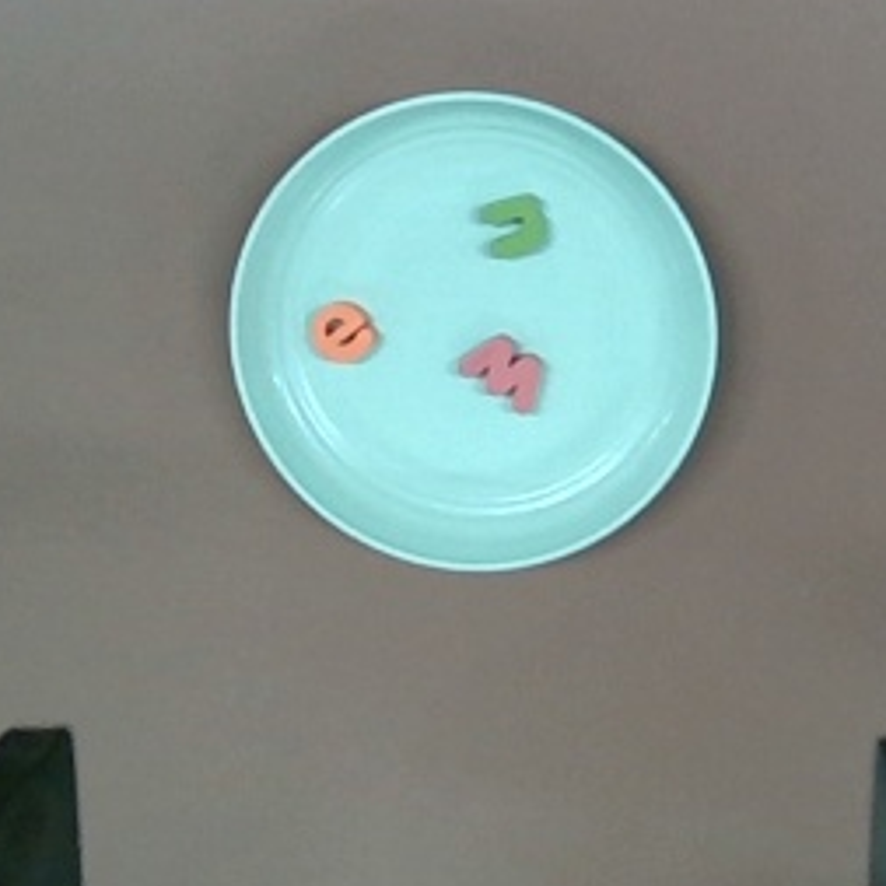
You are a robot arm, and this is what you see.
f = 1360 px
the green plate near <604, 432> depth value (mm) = 573
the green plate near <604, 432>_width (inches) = 7.9
